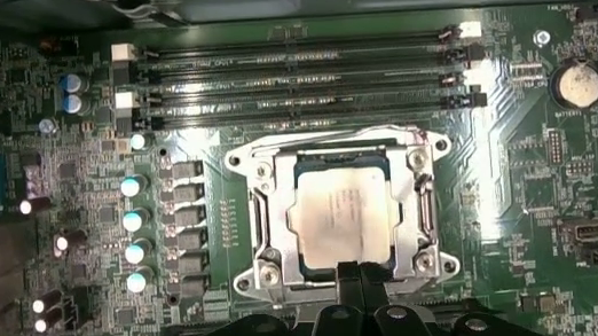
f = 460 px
1. How wide does the coin battery measure, in mm?
approximately 23 millimetres
2. How far off is the coin battery from whoever took this picture, in mm?
approximately 208 millimetres
3. distance the silvery cpu cover at pixel (283,218) and the coin battery at pixel (575,84)
Use mm.
approximately 146 millimetres
